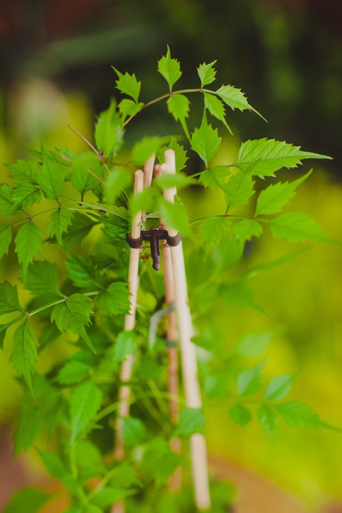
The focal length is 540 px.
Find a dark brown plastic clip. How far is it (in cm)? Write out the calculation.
Pixel: (154, 242)
Edge pixels: (126, 241), (179, 243)
Size in the image = sqrt((179 - 126)^2 + (243 - 241)^2) = 53 px
True size: about 4.1 cm
Depth = focal length * true size / size in the image = 540 * 4.1 / 53 = 41.8 cm
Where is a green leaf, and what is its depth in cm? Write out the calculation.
Pixel: (271, 156)
Edge pixels: (238, 157), (330, 157)
Size in the image = 330 - 238 = 92 px
True size: about 6.8 cm
Depth = focal length * true size / size in the image = 540 * 6.8 / 92 = 39.9 cm
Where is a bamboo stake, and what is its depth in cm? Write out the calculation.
Pixel: (188, 354)
Edge pixels: (165, 152), (204, 508)
Size in the image = sqrt((204 - 165)^2 + (508 - 152)^2) = 358 px
True size: about 33.7 cm
Depth = focal length * true size / size in the image = 540 * 33.7 / 358 = 50.8 cm
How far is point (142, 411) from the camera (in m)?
0.58
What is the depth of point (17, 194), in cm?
39.2
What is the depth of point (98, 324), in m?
0.51
